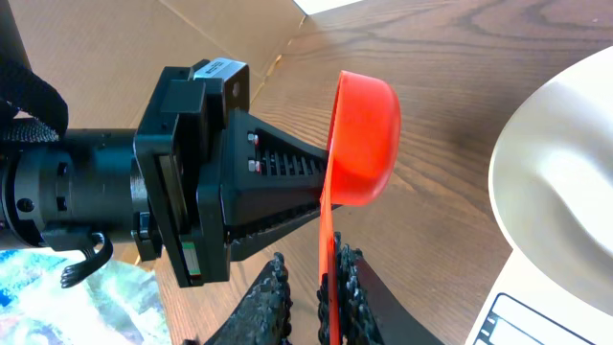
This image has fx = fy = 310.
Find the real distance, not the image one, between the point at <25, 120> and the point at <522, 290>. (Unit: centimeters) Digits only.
32.2
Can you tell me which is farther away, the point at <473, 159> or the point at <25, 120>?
point at <473, 159>
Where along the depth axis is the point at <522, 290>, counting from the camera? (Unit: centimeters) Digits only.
23.1
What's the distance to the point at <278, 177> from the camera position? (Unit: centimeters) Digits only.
14.2
